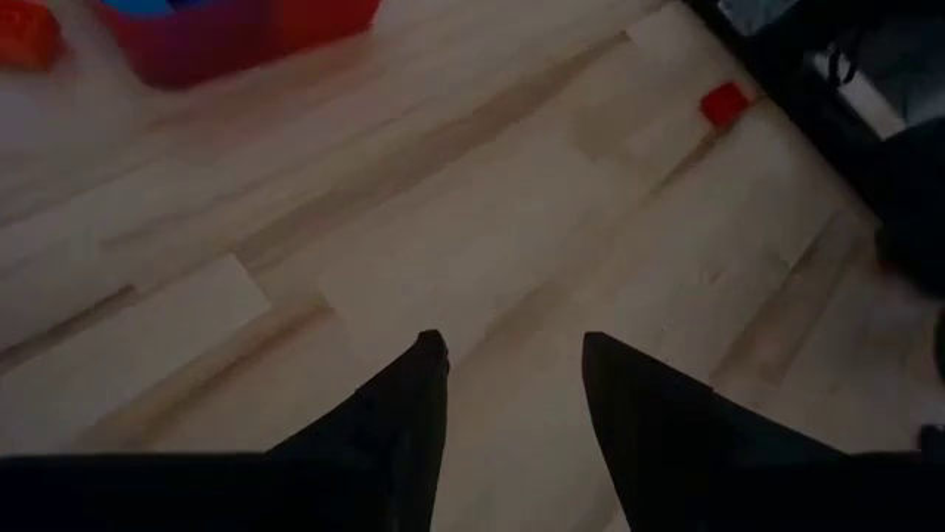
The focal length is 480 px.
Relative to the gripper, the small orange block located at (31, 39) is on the left.
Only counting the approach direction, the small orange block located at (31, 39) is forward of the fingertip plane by 20 centimetres.
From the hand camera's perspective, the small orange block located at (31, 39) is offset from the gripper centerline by 9 centimetres up.
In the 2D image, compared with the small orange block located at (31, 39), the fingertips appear lower.
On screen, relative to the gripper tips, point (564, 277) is higher.
